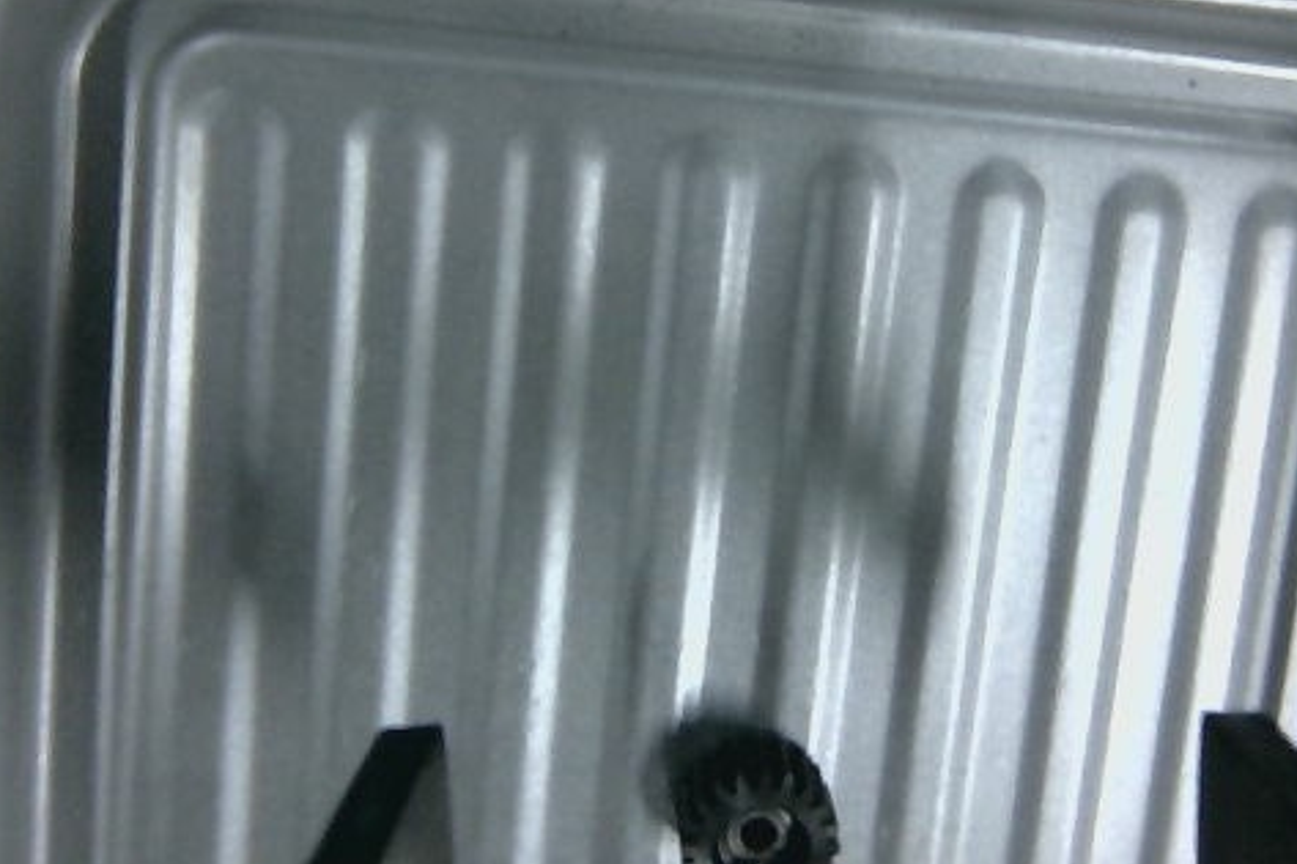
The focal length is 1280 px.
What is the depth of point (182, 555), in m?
0.170
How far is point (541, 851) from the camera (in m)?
0.181
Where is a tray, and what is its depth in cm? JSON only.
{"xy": [555, 327], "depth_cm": 17.1}
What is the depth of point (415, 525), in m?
0.173
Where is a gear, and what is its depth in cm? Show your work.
Location: (755, 813)
Edge pixels: (681, 835), (836, 810)
Size in pixels = √((836 - 681)² + (835 - 810)²) = 157 px
Real size ≈ 2.1 cm
Distance = focal length × real size / size in pixels = 1280 × 2.1 / 157 = 17.1 cm
